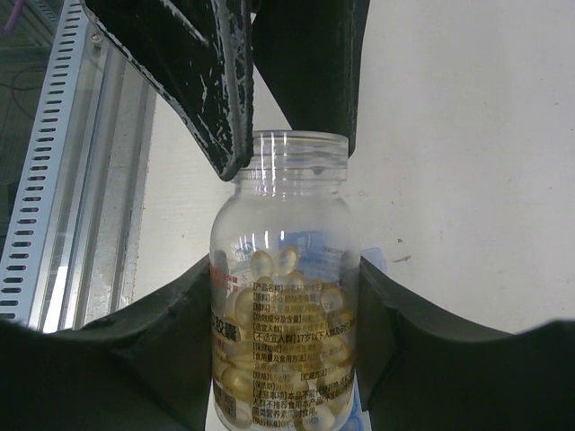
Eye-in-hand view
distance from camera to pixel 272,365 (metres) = 0.102
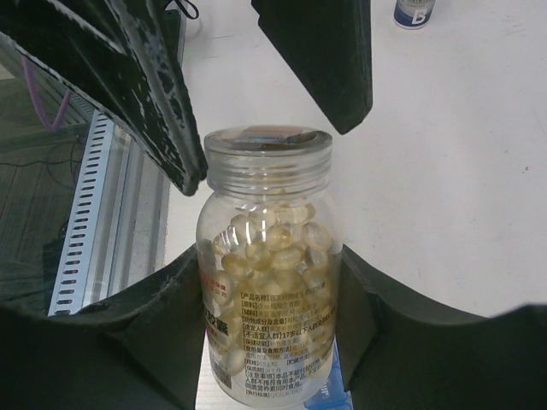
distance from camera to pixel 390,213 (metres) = 0.362
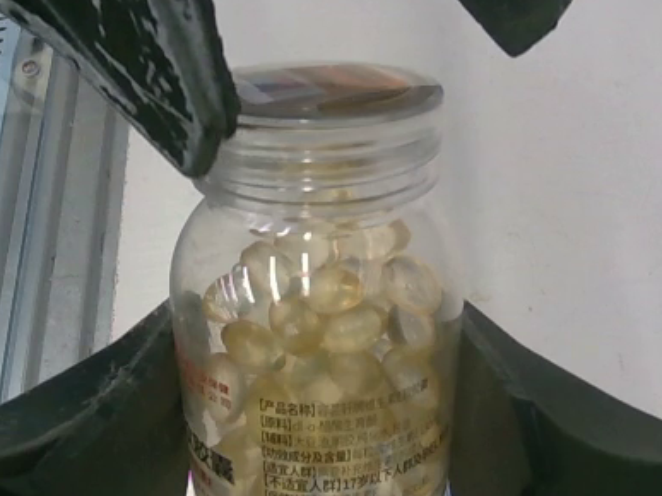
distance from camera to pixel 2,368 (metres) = 0.372
